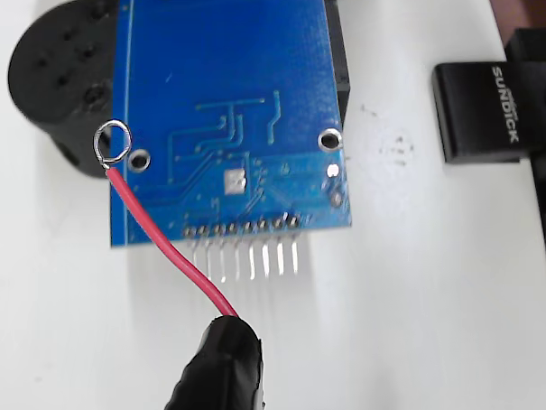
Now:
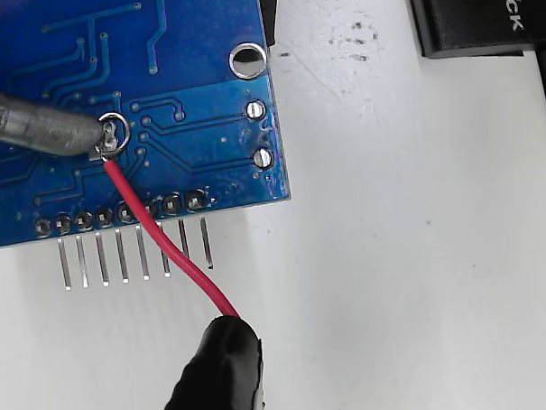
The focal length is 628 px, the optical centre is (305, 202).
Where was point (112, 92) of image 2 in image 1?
[244, 152]
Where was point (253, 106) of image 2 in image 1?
[332, 167]
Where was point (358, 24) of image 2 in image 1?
[400, 139]
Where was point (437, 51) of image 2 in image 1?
[454, 157]
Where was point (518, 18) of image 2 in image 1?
[515, 133]
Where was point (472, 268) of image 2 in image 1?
[477, 317]
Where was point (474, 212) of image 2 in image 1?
[479, 276]
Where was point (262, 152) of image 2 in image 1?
[336, 195]
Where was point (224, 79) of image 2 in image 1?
[315, 150]
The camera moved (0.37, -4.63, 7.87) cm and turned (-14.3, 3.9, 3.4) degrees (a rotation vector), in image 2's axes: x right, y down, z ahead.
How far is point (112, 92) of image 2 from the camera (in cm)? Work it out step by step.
In image 1: (244, 152)
Lens distortion: too large to triangulate
Estimated depth ≈ 13.3 cm
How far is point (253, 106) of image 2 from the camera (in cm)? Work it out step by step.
In image 1: (332, 167)
Lens distortion: small
With the camera's turn undone = (332, 167) rotated by (14.3, -3.9, -3.4) degrees = (282, 4)
Disparity in y = 4 - 106 = -102 px
Pixels from centre = 4 - 202 = -198 px
Depth = (focal length × move down - pixels from centre × move ahead) / disparity = (628 × (-4.63) - (-198) × 7.87) / (-102) = (-2907.64 - (-1558.26)) / (-102) = -1349.38 / (-102) = 13.2 cm
